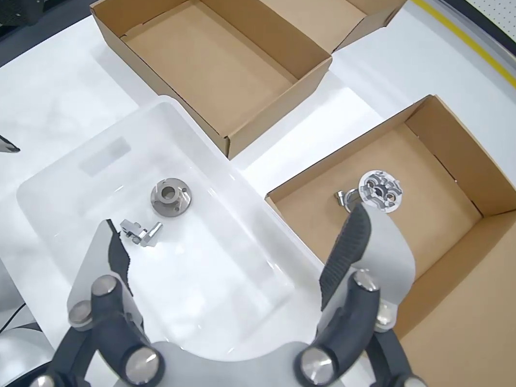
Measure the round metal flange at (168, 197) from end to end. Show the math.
True size ≈ 5.6 cm
Edges: (150, 197), (191, 197)
Size in the image = 191 − 150 = 41 px
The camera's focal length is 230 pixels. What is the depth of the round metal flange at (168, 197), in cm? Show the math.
Depth = focal length × true size ÷ size in the image = 230 × 5.6 ÷ 41 = 31.4 cm
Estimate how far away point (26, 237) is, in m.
0.309
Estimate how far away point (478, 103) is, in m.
1.240
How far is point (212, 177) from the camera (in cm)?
32.7
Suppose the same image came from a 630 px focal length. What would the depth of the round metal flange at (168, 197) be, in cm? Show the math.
Depth = focal length × true size ÷ size in the image = 630 × 5.6 ÷ 41 = 86.0 cm
